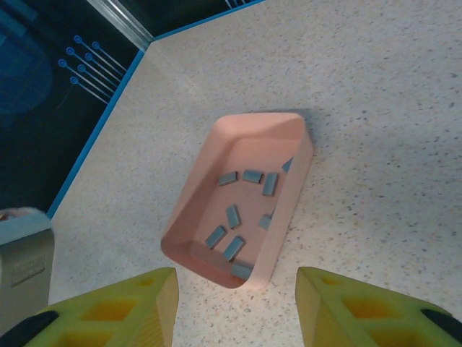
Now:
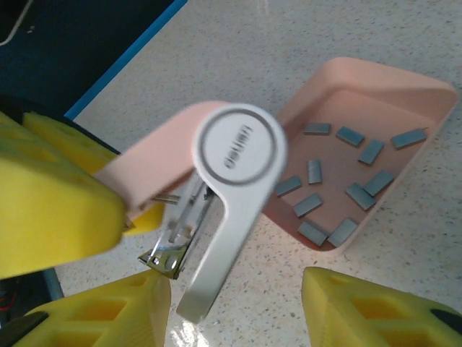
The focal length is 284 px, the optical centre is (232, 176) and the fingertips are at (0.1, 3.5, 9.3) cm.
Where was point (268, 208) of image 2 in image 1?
[205, 262]
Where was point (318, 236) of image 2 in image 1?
[246, 271]
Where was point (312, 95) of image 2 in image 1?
[214, 151]
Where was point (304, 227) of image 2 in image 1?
[234, 268]
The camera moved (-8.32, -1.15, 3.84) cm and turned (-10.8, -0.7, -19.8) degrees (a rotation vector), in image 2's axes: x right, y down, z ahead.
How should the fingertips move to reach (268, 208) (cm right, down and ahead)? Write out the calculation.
Match in image 1: (205, 262)
Lens distortion: small
Corrected for the turn = (205, 262) rotated by (10.8, 0.7, 19.8) degrees = (192, 194)
Shift in x = 192 - 268 = -76 px
Pixels from centre = 192 - 232 = -40 px
Depth = (focal length * move right - pixels from centre * move ahead) / shift = (284 * (-8.32) - (-40) * 3.84) / (-76) = (-2362.88 - (-153.6)) / (-76) = -2209.28 / (-76) = 29.1 cm
Right of the camera = (x - centre x) * depth / focal length = (268 - 232) * 29.1 / 284 = 3.7 cm
Down from the camera = (y - centre y) * depth / focal length = (208 - 176) * 29.1 / 284 = 3.3 cm
From the fingertips = (right, down, depth) - fingertips = (3.7, 3.3, 29.1) - (0.1, 3.5, 9.3) = (3.6, -0.2, 19.8) cm
Would the fingertips close on that exact spot? no
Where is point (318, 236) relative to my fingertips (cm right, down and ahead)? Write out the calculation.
Match in image 1: (246, 271)
Lens distortion: small
Corrected for the turn = (246, 271) rotated by (10.8, 0.7, 19.8) degrees = (226, 215)
Shift in x = 226 - 318 = -92 px
Pixels from centre = 226 - 232 = -6 px
Depth = (focal length * move right - pixels from centre * move ahead) / shift = (284 * (-8.32) - (-6) * 3.84) / (-92) = (-2362.88 - (-23.04)) / (-92) = -2339.84 / (-92) = 25.4 cm
Right of the camera = (x - centre x) * depth / focal length = (318 - 232) * 25.4 / 284 = 7.7 cm
Down from the camera = (y - centre y) * depth / focal length = (236 - 176) * 25.4 / 284 = 5.4 cm
From the fingertips = (right, down, depth) - fingertips = (7.7, 5.4, 25.4) - (0.1, 3.5, 9.3) = (7.6, 1.9, 16.1) cm
Would the fingertips close on that exact spot? no
